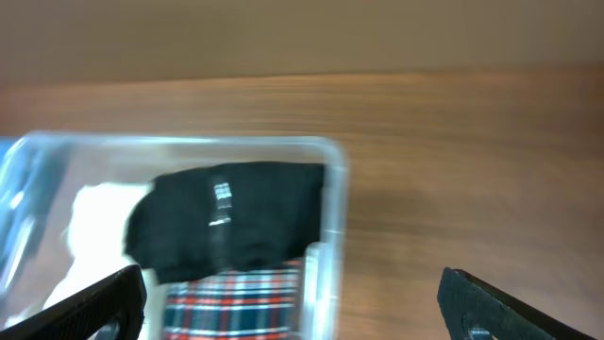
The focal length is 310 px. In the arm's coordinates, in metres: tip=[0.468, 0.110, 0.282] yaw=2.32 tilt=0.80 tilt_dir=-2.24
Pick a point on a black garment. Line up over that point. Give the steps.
Black garment: pixel (274, 228)
Spot straight below the gripper: (338, 283)
Error right in the image ≈ -0.051 m
Error up in the image ≈ 0.047 m
Image right, in the arm's axes = (cos(yaw), sin(yaw)) = (cos(2.32), sin(2.32)) = (-0.681, 0.732)
Image up, in the arm's axes = (-sin(yaw), cos(yaw)) = (-0.732, -0.681)
Move = error right × image right + error up × image up = -0.051 × (-0.681, 0.732) + 0.047 × (-0.732, -0.681) = (0.000, -0.069) m
Goal = tip + move = (0.468, 0.110) + (0.000, -0.069) = (0.468, 0.041) m
Length of the move = √(0.000² + (-0.069)²) = 0.069 m
Lined up before moving (within 0.02 m)? 0.069 ≥ 0.02, so no
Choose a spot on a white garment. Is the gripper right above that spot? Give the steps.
White garment: pixel (106, 202)
Spot straight below the gripper: (338, 283)
Error right in the image ≈ -0.272 m
Error up in the image ≈ 0.089 m
Image right, in the arm's axes = (cos(yaw), sin(yaw)) = (cos(2.32), sin(2.32)) = (-0.681, 0.732)
Image up, in the arm's axes = (-sin(yaw), cos(yaw)) = (-0.732, -0.681)
Move = error right × image right + error up × image up = -0.272 × (-0.681, 0.732) + 0.089 × (-0.732, -0.681) = (0.120, -0.260) m
Goal = tip + move = (0.468, 0.110) + (0.120, -0.260) = (0.588, -0.150) m
Length of the move = √(0.120² + (-0.260)²) = 0.286 m
Lined up (within 0.02 m)? 0.286 ≥ 0.02, so no
